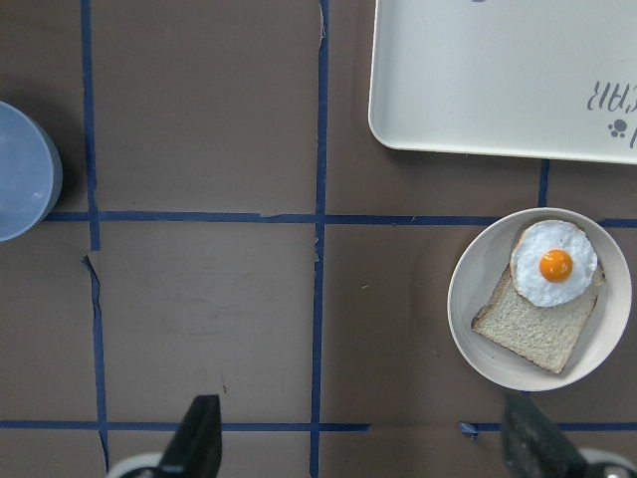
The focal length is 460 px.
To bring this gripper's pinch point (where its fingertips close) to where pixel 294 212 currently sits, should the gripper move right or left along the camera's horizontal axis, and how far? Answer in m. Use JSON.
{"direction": "left", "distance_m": 0.041}

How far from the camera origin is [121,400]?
0.515 meters

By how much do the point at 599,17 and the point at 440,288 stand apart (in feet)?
1.067

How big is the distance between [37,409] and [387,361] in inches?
15.56

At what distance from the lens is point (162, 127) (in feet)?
1.566

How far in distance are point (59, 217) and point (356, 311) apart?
1.091 feet

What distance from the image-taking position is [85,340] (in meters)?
0.505

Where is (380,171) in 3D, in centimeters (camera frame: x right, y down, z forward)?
(6.3, -7.3, 49.0)

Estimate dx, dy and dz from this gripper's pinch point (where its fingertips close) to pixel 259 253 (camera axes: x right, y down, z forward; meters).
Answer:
(-0.079, -0.044, 0.337)

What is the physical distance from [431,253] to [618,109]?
24.8 centimetres

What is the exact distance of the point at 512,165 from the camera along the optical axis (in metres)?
0.493

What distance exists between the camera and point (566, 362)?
507mm

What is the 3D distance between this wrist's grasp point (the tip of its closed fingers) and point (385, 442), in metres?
0.414

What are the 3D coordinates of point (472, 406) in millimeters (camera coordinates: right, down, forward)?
(173, 190, 527)

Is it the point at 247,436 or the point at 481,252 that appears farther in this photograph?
the point at 247,436

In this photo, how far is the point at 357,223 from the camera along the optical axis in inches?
19.53

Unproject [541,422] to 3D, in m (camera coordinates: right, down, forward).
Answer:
(0.059, 0.049, 0.123)

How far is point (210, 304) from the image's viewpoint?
1.651 ft

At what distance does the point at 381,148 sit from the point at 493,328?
0.226 m

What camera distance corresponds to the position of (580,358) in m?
0.505

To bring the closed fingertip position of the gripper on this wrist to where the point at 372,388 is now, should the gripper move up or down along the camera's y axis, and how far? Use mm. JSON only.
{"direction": "down", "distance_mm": 110}

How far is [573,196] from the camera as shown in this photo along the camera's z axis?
499mm

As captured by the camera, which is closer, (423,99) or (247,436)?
(423,99)

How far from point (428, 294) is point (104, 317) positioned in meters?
0.355

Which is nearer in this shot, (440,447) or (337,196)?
(337,196)
